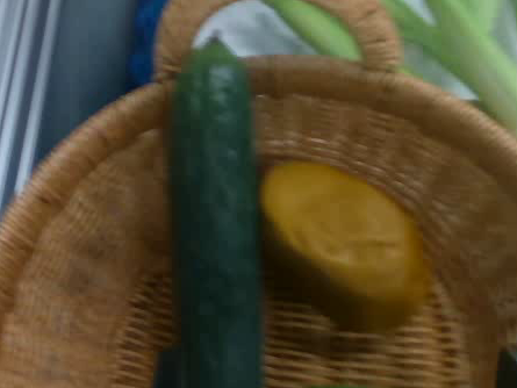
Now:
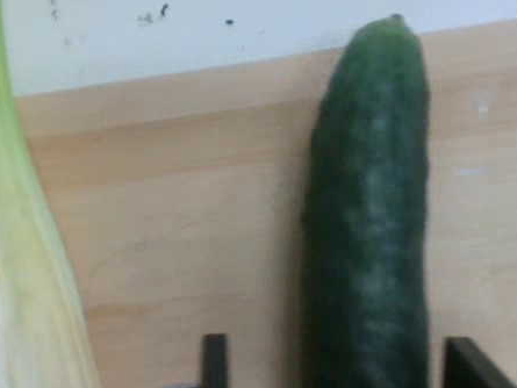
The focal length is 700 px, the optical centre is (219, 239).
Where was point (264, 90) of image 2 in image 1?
out of view
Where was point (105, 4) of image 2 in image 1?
out of view
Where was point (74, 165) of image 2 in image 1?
out of view
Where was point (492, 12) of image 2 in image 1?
out of view
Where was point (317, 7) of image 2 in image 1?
out of view
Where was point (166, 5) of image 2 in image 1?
out of view
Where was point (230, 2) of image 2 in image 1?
out of view
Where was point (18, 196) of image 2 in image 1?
out of view
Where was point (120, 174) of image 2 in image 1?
out of view
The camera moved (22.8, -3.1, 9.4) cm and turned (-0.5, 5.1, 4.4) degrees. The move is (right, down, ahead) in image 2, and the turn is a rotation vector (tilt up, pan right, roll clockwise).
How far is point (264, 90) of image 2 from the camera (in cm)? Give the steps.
Match in image 1: out of view, so can't triangulate
Estimated depth ≈ 27.4 cm
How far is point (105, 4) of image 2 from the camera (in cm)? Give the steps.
Match in image 1: out of view, so can't triangulate
Estimated depth ≈ 31.6 cm
